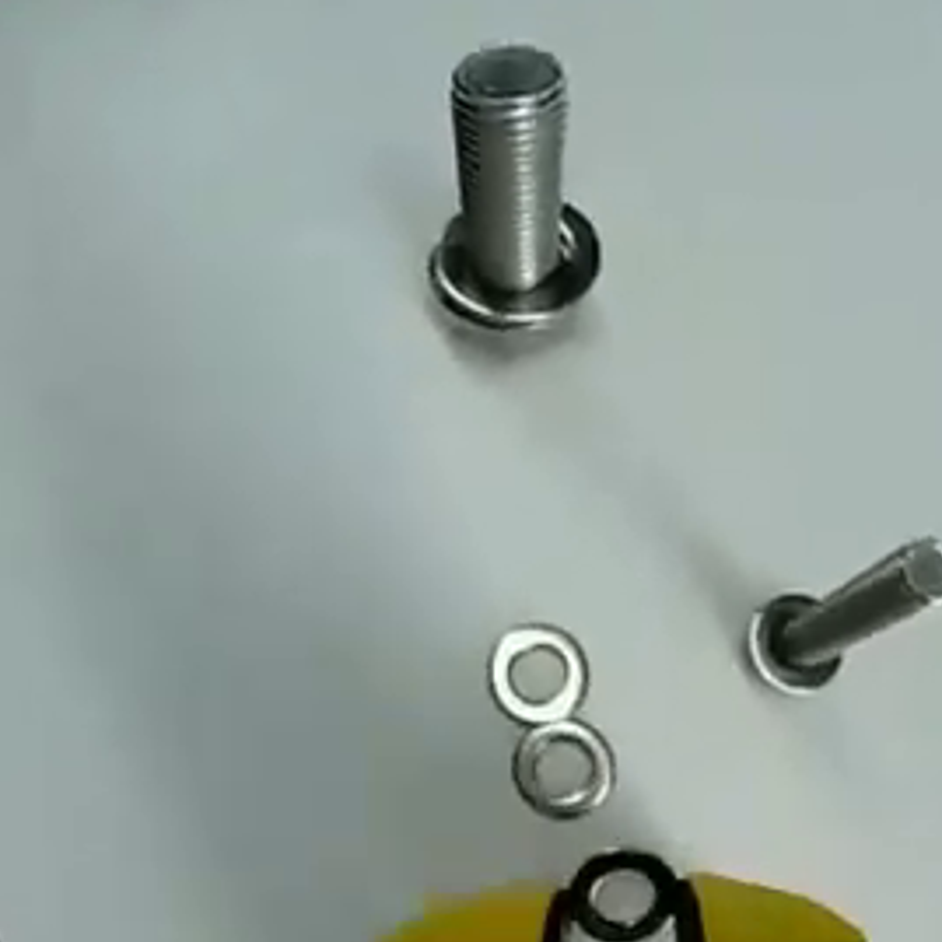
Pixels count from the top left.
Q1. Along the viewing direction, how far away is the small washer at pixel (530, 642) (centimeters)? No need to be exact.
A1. About 15 centimeters from the camera.

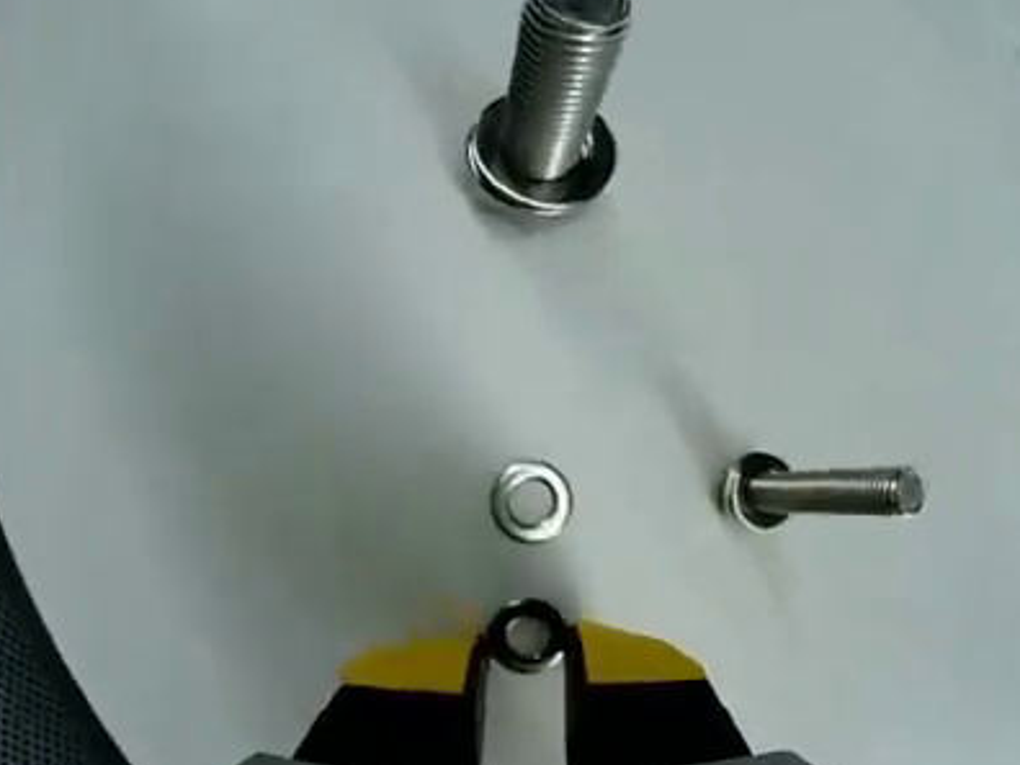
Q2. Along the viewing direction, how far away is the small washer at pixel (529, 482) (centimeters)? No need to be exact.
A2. About 13 centimeters from the camera.

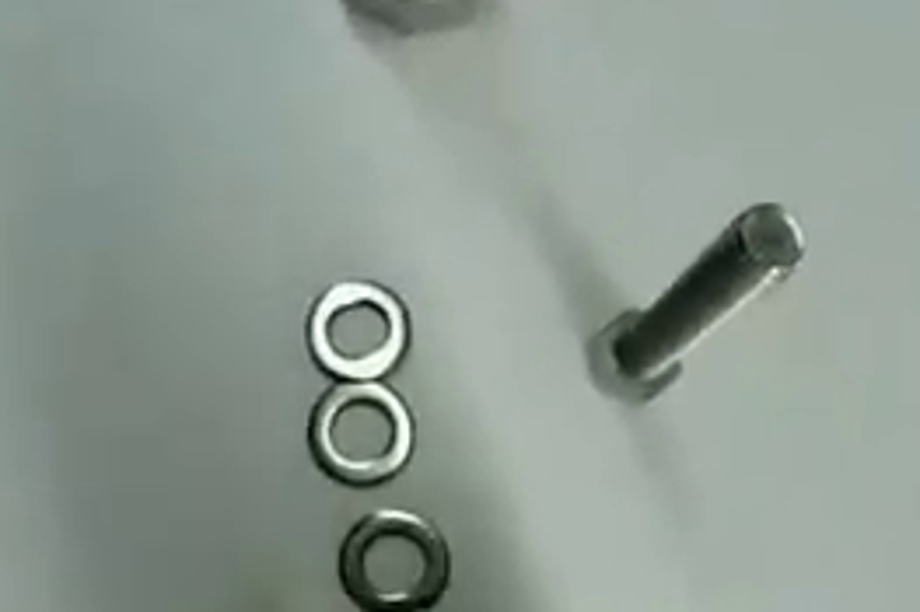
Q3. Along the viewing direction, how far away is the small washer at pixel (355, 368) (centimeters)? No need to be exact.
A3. About 14 centimeters from the camera.

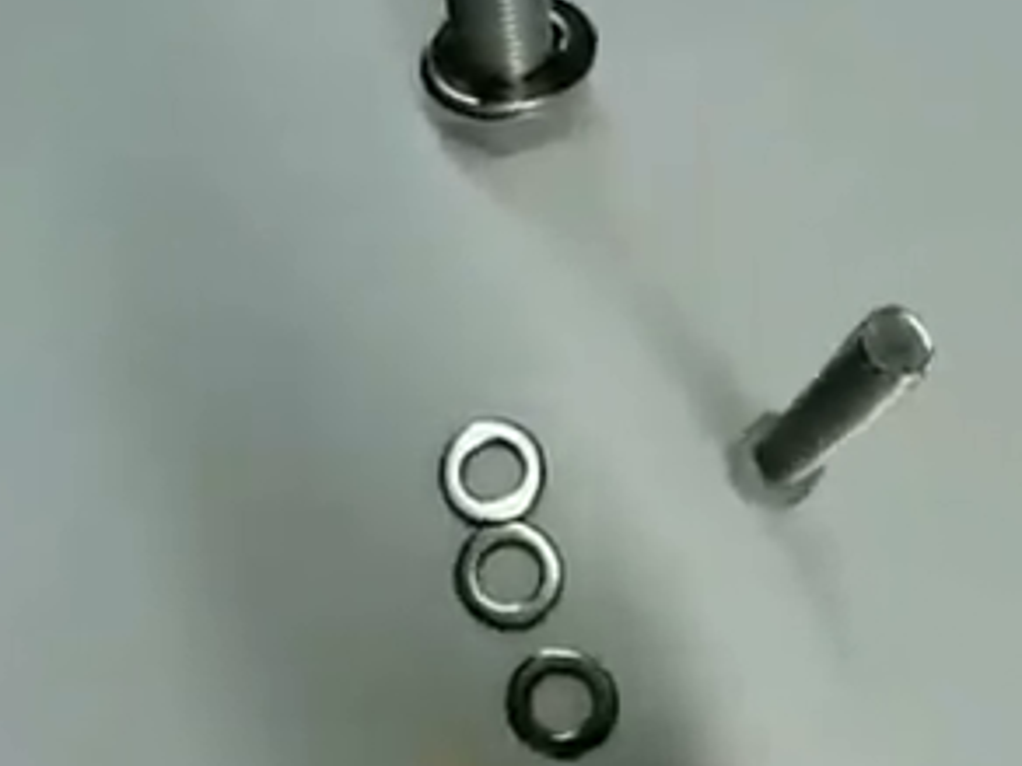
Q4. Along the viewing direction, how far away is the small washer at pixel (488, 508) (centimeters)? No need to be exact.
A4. About 13 centimeters from the camera.

